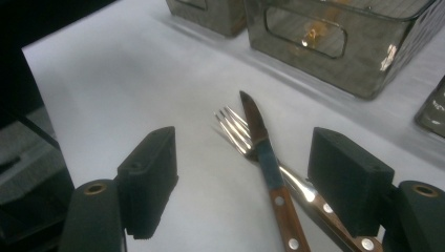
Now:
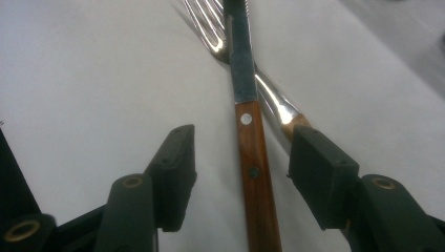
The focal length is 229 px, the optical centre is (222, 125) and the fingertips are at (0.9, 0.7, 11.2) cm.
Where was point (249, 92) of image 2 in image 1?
[278, 181]
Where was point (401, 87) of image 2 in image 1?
[396, 161]
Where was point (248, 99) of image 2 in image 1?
[278, 185]
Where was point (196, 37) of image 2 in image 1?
[231, 146]
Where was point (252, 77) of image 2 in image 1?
[277, 169]
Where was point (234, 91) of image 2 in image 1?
[266, 181]
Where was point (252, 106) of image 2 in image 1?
[282, 191]
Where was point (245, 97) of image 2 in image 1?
[275, 184]
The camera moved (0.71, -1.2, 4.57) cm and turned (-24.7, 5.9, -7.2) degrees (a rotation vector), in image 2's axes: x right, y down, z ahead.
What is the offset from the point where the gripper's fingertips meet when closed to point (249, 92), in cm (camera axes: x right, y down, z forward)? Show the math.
In image 1: (278, 181)
Lens distortion: small
With the camera's turn undone = (278, 181) rotated by (24.7, -5.9, 7.2) degrees = (252, 86)
Disparity in y = 86 - 92 = -6 px, too small to triangulate
Depth by eye ≈ 12.4 cm
Right of the camera = (x - centre x) × depth / focal length = (249 - 222) × 12.4 / 229 = 1.5 cm
Down from the camera = (y - centre y) × depth / focal length = (92 - 125) × 12.4 / 229 = -1.8 cm
From the fingertips = (right, down, depth) - fingertips = (1.5, -1.8, 12.4) - (0.9, 0.7, 11.2) = (0.6, -2.5, 1.2) cm
Between the fingers? no
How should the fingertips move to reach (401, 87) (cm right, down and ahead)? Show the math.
In image 1: (396, 161)
Lens distortion: small
With the camera's turn undone = (396, 161) rotated by (24.7, -5.9, 7.2) degrees = (363, 81)
Disparity in x = 363 - 401 = -38 px
Pixels from centre = 363 - 222 = 141 px
Depth = (focal length × move right - pixels from centre × move ahead) / disparity = (229 × 0.71 - 141 × 4.57) / (-38) = (162.59 - 644.37) / (-38) = -481.78 / (-38) = 12.7 cm
Right of the camera ≈ 10.1 cm
Down from the camera ≈ -2.1 cm
From the fingertips = (right, down, depth) - fingertips = (10.1, -2.1, 12.7) - (0.9, 0.7, 11.2) = (9.2, -2.8, 1.5) cm
Between the fingers? no
